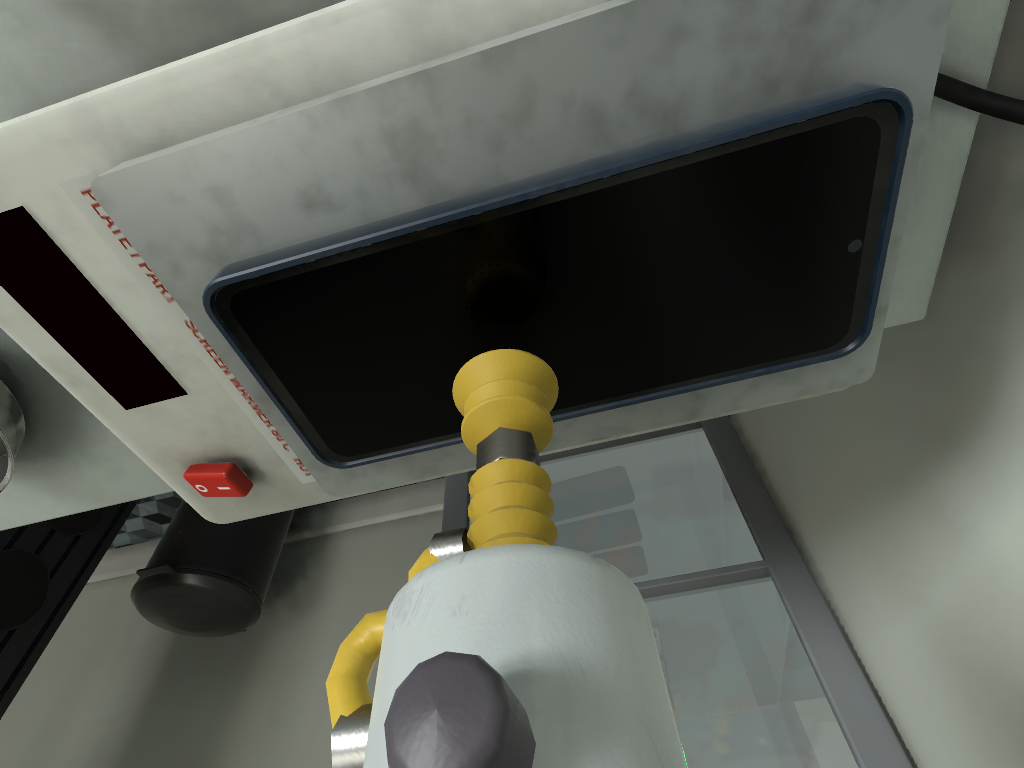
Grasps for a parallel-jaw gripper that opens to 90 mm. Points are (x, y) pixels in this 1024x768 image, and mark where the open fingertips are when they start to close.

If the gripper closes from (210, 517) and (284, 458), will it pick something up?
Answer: No

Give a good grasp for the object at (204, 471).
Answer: [[189, 442], [247, 503]]

